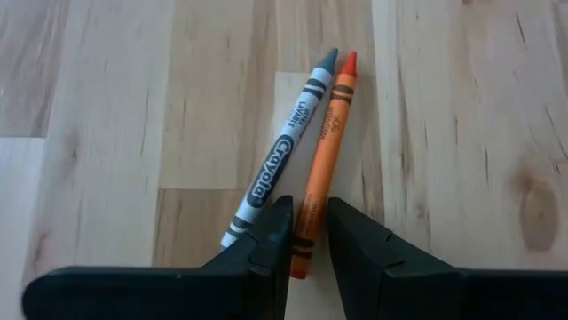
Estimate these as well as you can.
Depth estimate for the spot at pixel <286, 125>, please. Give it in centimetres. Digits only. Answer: 10.9
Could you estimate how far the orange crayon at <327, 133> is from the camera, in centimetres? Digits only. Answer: 10.9
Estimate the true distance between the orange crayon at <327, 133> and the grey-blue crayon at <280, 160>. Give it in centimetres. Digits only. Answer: 2.1
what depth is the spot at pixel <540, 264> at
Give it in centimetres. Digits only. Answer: 11.4
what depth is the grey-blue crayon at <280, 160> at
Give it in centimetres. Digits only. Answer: 10.7
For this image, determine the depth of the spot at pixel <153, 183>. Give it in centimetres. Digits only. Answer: 10.8
